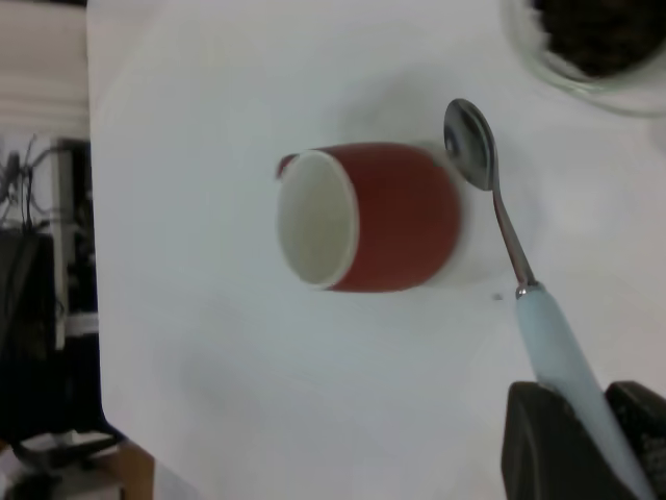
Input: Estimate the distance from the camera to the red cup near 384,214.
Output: 0.342 m.
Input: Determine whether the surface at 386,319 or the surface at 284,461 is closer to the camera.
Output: The surface at 386,319.
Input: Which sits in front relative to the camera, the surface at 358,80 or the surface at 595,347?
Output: The surface at 595,347.
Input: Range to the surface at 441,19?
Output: 0.392 m.
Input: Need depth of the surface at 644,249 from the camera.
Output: 0.306 m.
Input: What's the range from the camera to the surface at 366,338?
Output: 0.464 m.
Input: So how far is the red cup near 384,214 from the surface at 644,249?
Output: 0.128 m.
